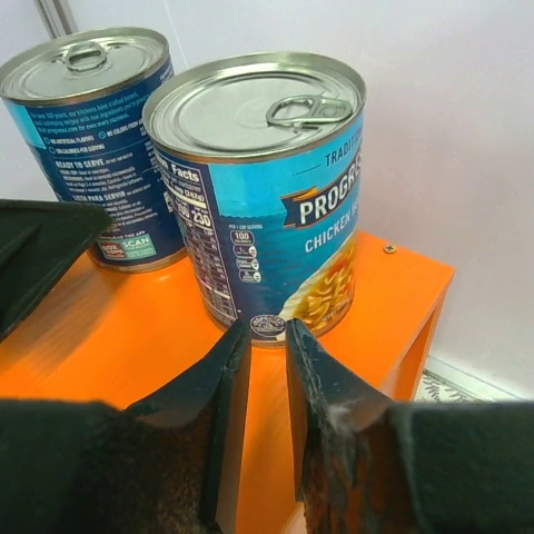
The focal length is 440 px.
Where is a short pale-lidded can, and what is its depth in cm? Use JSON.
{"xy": [256, 132], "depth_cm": 15.3}
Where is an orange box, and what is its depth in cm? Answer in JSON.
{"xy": [109, 336], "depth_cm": 23.4}
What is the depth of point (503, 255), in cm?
43.0
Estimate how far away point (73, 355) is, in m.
0.23
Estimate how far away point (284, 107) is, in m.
0.17
